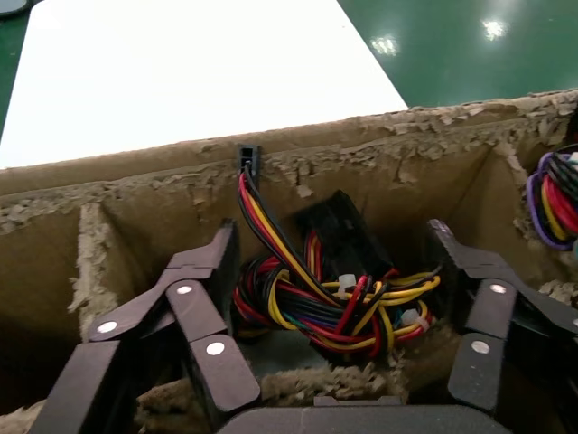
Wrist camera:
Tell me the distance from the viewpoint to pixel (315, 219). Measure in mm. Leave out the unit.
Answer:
193
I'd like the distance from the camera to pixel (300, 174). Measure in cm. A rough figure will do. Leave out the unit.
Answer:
18
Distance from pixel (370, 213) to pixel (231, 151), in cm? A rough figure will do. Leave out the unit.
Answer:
8
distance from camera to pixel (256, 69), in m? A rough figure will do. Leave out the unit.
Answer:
0.65
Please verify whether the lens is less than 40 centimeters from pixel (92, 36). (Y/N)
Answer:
N
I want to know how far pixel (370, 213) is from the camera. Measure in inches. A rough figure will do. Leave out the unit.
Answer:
8
